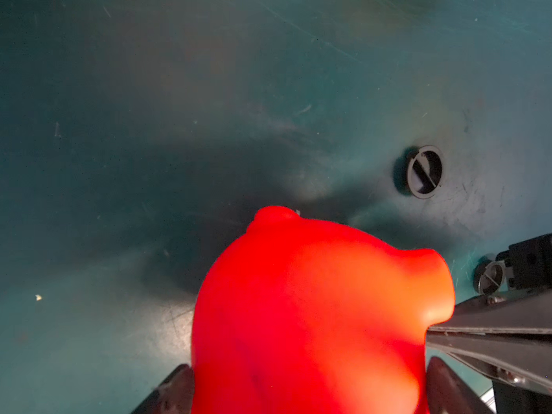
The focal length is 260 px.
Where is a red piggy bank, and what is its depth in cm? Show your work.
Pixel: (320, 305)
Edge pixels: (193, 318), (429, 325)
Span in the image = sqrt((429 - 193)^2 + (325 - 318)^2) = 236 px
Physical span: about 8.8 cm
Distance = focal length * physical span / span in the image = 260 * 8.8 / 236 = 9.7 cm
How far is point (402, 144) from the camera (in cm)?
18.2
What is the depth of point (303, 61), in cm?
14.5
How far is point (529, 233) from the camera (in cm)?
26.0
